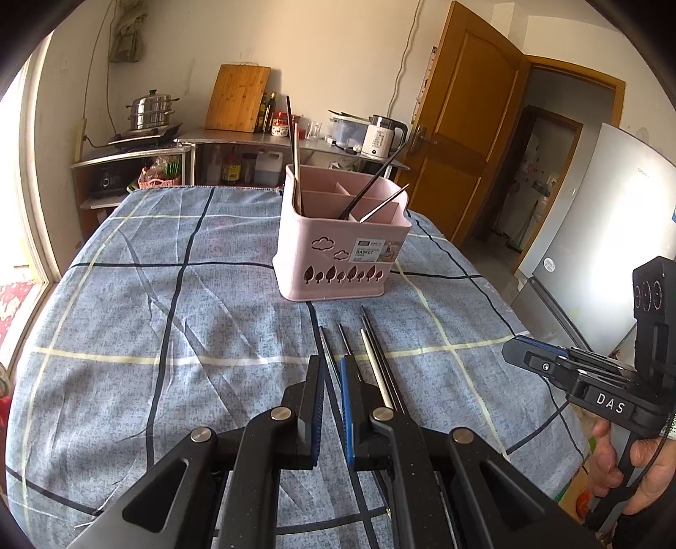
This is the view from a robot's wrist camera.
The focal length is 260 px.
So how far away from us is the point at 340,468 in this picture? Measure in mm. It's roughly 179 mm from the lens.
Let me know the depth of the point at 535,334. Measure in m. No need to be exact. Approximately 0.82 m.
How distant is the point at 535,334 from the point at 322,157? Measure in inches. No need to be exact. Approximately 60 in.
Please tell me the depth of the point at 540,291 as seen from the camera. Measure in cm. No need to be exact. It's about 81 cm away.
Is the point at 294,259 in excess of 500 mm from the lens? no
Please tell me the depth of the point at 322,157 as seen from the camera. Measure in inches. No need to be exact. 59 in.
